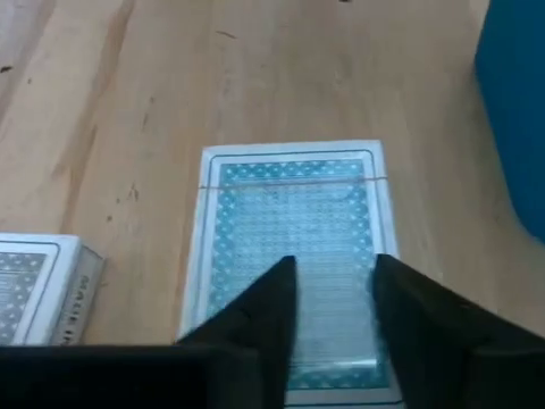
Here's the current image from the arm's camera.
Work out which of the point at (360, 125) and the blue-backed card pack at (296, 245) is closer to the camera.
Between the point at (360, 125) and the blue-backed card pack at (296, 245), the lens is nearest to the blue-backed card pack at (296, 245).

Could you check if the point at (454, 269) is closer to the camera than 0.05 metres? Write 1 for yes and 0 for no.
0

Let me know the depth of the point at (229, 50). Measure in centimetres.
Seen from the camera, the point at (229, 50) lies at a depth of 18 centimetres.

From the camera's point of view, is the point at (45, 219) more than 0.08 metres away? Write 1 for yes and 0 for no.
1

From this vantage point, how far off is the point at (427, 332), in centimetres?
Seen from the camera, the point at (427, 332) lies at a depth of 7 centimetres.

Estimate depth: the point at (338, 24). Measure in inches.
The point at (338, 24) lies at roughly 7 inches from the camera.

